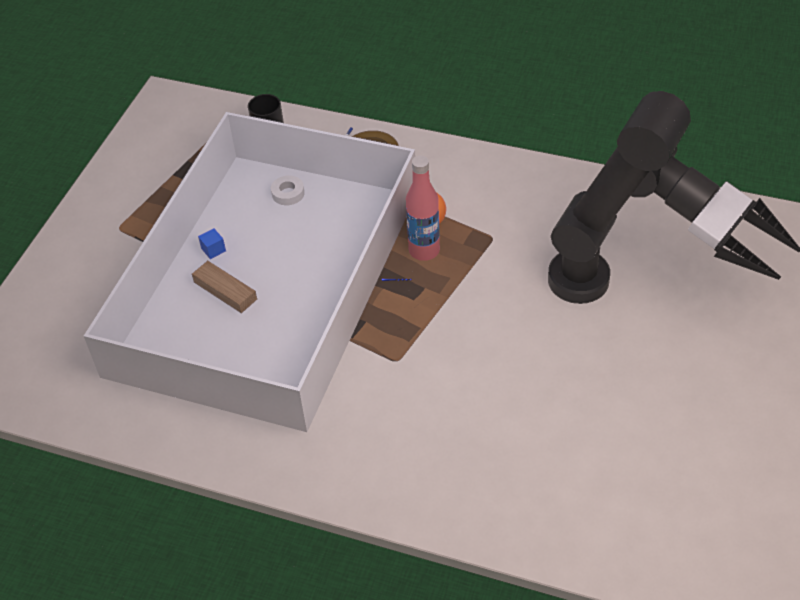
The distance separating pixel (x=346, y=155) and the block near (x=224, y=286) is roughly 0.37 metres.
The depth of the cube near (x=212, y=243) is 2.33 metres.
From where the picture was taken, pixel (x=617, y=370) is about 2.14 metres away.
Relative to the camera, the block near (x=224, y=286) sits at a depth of 2.27 metres.
